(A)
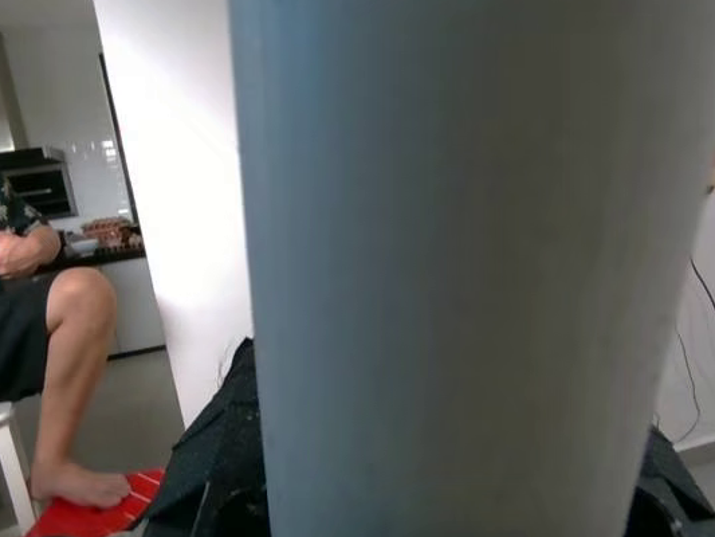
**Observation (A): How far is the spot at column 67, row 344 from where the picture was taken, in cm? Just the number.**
102.9

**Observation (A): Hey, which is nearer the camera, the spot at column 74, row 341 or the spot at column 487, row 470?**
spot at column 487, row 470

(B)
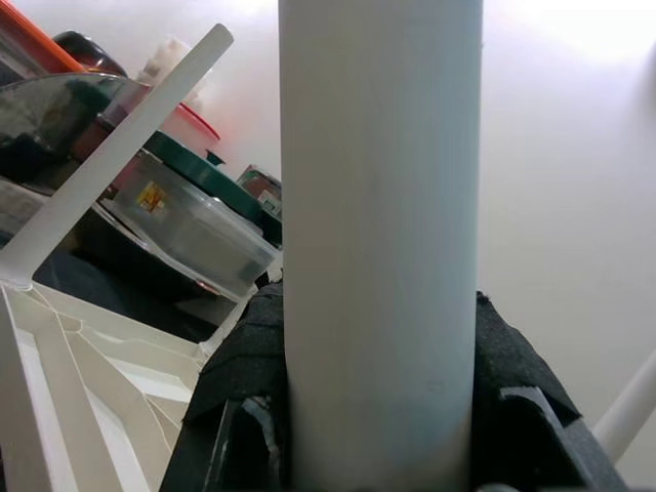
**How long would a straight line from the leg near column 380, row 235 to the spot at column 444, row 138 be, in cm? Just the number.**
1.6

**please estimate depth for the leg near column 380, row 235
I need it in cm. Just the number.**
5.5

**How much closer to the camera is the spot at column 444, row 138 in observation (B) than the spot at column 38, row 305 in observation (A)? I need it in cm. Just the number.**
98.2

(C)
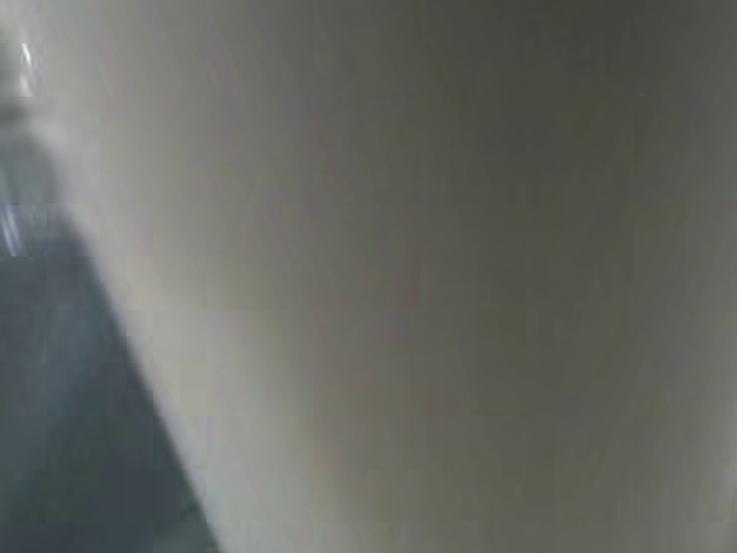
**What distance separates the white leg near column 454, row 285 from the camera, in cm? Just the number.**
4.2

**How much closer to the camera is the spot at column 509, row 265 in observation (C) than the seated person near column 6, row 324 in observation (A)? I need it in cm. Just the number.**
98.5

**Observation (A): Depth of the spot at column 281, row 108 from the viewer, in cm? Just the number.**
4.8

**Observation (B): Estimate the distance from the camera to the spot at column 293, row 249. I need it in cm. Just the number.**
6.1

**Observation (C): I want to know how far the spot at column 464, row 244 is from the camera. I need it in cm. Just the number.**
4.0

